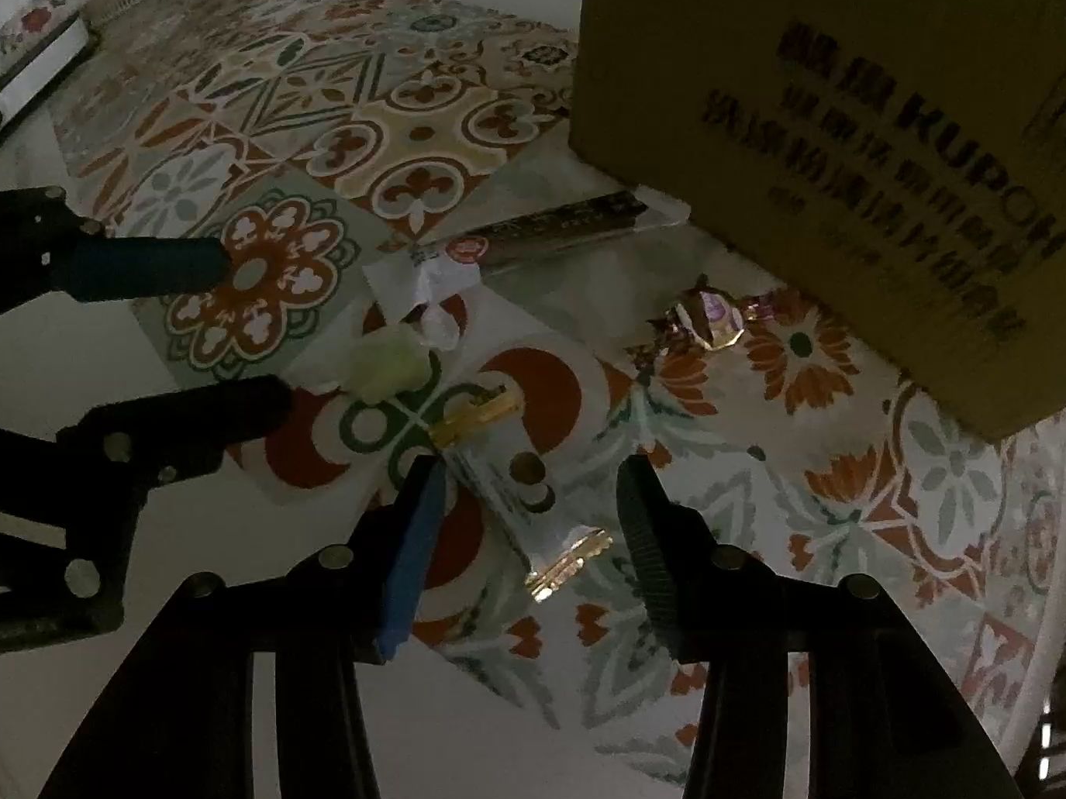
Input: If the arm must grab whichever item is horizontally nearer the right edge of the image, which does it take, the pale green wrapped candy at <388, 365> or the foil-wrapped candy at <709, 318>?
Output: the foil-wrapped candy
Input: If you cut the picture in two and binned the half with the part of the tall cardboard box at <833, 75>, which half, left or right, did you bin?
Output: right
Input: If a text caption were centered exactly between the foil-wrapped candy at <709, 318> and the pale green wrapped candy at <388, 365>, on which side of the caption would the pale green wrapped candy at <388, 365> be: left or right?
Output: left
Input: If y coordinates were measured upward from the bottom edge of the photo, which of the pale green wrapped candy at <388, 365> or the long dark snack bar would have the larger y?
Output: the long dark snack bar
Input: Viewing this photo on a small screen that starts at the top and scrolls down, which of the long dark snack bar or the pale green wrapped candy at <388, 365> comes into view first?
Output: the long dark snack bar
